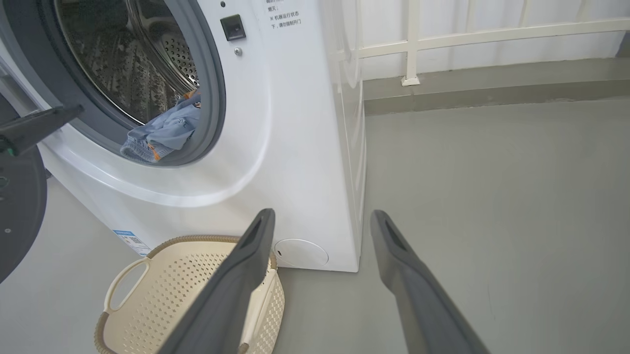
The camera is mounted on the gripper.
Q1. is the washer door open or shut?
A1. Open

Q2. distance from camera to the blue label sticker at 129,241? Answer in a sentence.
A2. I'd estimate 583mm.

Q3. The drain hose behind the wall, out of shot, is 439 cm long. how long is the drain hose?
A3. 439 cm

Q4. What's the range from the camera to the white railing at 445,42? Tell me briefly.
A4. Close to 846mm.

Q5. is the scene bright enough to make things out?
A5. Yes, it's evenly lit and bright enough to see everything clearly.

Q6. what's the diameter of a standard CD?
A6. A standard CD is 120 mm across.

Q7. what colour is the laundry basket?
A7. The basket is cream/beige with a tan rim.

